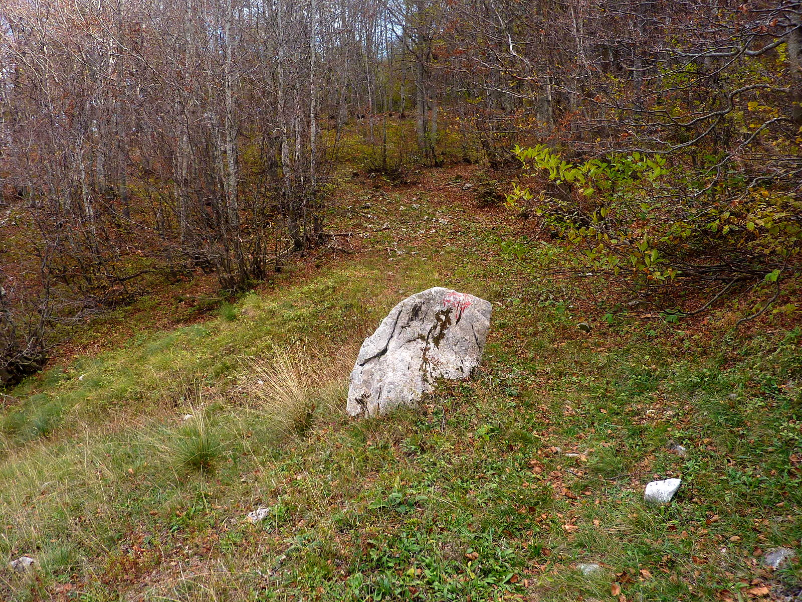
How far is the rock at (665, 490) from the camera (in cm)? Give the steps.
Opposite edges: (645, 488), (678, 488)
True size ≈ 17.2 cm
Size in the image = 678 - 645 = 33 px
Focal length ≈ 580 px
Depth = focal length · true size / size in the image = 580 · 17.2 / 33 = 302.3 cm
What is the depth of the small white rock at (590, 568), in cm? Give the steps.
Opposite edges: (576, 568), (602, 568)
True size ≈ 11.0 cm
Size in the image = 602 - 576 = 26 px
Depth = focal length · true size / size in the image = 580 · 11.0 / 26 = 245.4 cm
